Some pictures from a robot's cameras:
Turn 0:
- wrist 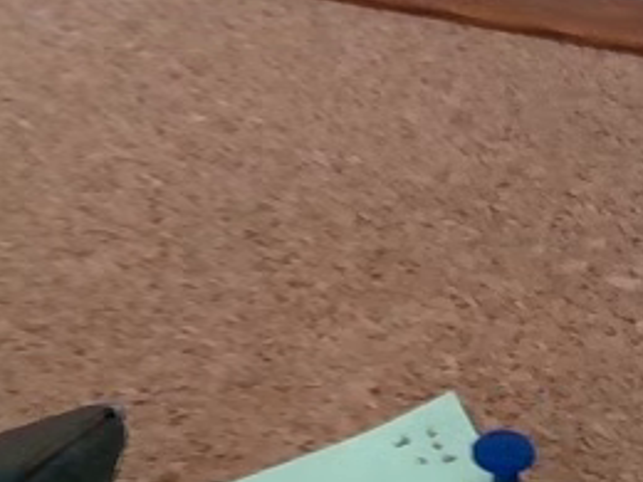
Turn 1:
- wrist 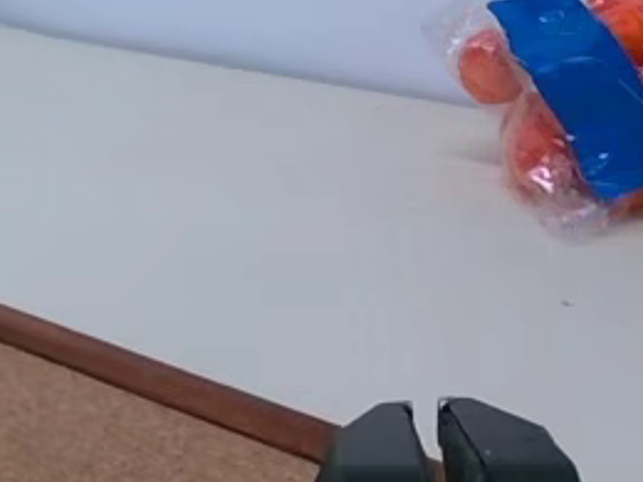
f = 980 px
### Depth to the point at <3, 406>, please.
The depth is 11.8 in.

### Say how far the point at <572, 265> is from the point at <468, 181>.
roughly 4.4 in

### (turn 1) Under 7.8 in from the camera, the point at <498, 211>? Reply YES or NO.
NO

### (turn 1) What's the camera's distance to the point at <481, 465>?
Depth: 3.0 in.

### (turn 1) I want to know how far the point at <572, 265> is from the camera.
Estimated at 16.6 in.

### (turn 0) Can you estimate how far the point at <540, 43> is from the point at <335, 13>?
I'd say 1.6 in.

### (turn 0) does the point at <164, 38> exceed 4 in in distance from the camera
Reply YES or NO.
YES

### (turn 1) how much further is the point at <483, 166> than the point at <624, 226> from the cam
3.2 in.

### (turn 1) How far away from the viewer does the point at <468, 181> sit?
Roughly 20.5 in from the viewpoint.

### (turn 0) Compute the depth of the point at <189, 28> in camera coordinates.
7.7 in, roughly.

